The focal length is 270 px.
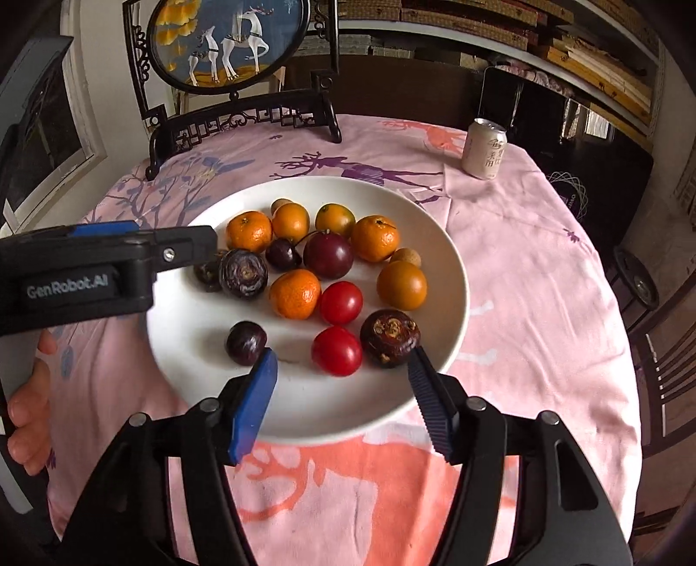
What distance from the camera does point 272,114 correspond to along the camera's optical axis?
1.446 feet

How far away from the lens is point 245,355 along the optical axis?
0.161 meters

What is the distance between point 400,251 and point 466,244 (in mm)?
94

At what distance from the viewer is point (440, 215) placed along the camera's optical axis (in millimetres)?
282

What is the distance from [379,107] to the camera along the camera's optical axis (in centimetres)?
93.7

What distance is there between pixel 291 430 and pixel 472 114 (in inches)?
46.12

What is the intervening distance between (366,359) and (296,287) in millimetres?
68

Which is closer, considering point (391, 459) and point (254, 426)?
point (254, 426)

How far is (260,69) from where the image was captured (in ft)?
1.174

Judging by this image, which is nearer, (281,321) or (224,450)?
(224,450)

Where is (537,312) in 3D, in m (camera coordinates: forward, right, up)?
(0.202, 0.181, -0.026)

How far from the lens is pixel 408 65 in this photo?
77.8 centimetres

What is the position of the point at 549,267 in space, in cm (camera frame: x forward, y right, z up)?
(23.6, 22.9, 1.9)

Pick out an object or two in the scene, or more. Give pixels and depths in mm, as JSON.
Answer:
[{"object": "white plate", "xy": [313, 414], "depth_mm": 149}, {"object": "drink can", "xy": [484, 149], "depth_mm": 324}, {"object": "plum", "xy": [327, 254], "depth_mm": 201}]

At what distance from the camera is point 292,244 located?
0.235m

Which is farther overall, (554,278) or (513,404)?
(554,278)

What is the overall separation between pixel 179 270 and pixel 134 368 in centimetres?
9.9

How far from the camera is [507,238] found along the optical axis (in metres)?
0.264
